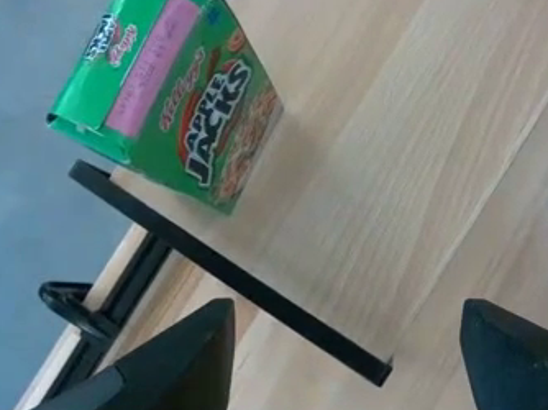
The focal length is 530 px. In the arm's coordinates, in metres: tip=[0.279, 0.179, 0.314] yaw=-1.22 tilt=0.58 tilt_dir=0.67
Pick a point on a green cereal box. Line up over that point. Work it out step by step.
Green cereal box: pixel (166, 104)
Going straight down, the gripper lands at: (396, 333)
Gap right in the image ≈ -0.078 m
Gap up in the image ≈ 0.085 m
Image right, in the arm's axes = (cos(yaw), sin(yaw)) = (cos(-1.22), sin(-1.22)) = (0.344, -0.939)
Image up, in the arm's axes = (-sin(yaw), cos(yaw)) = (0.939, 0.344)
Move = gap right * image right + gap up * image up = -0.078 * (0.344, -0.939) + 0.085 * (0.939, 0.344) = (0.053, 0.102) m
New position = tip + move = (0.279, 0.179) + (0.053, 0.102) = (0.332, 0.281) m
Distance to move = sqrt(0.053^2 + 0.102^2) = 0.115 m
Already lined up (within 0.02 m)? 0.115 >= 0.02, so no
